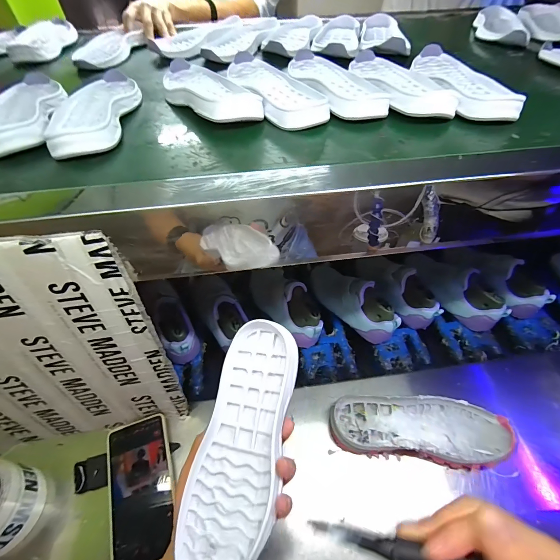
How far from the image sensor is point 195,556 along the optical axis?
0.815ft

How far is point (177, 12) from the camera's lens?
27.00 inches

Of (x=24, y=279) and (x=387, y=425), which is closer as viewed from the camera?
(x=24, y=279)

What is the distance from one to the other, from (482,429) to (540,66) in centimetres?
57.5

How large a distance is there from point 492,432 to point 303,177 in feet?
1.49

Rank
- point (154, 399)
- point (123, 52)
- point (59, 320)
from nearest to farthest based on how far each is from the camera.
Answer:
point (59, 320) < point (154, 399) < point (123, 52)

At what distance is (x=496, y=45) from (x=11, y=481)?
3.317ft

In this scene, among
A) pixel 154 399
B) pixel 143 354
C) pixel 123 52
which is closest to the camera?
pixel 143 354

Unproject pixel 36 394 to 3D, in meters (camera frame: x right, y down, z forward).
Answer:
(-0.306, 0.144, 0.374)

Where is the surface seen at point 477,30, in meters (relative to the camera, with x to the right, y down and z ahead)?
(0.399, -0.503, 0.601)

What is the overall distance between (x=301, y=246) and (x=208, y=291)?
0.904ft

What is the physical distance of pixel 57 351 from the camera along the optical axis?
328 millimetres

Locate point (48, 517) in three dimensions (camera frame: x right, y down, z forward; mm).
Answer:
(-311, 320, 400)

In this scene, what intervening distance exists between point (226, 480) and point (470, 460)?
0.34 m

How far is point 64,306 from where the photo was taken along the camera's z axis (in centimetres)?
28.9

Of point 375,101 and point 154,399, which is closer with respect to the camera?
point 375,101

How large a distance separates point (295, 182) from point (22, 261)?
0.24 meters

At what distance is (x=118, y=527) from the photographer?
367mm

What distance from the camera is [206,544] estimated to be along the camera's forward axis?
25.0cm

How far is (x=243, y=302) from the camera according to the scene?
63.8 cm

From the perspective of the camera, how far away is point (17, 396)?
0.37 meters

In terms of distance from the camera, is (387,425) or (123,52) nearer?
(387,425)

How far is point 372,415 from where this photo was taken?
44.2 centimetres
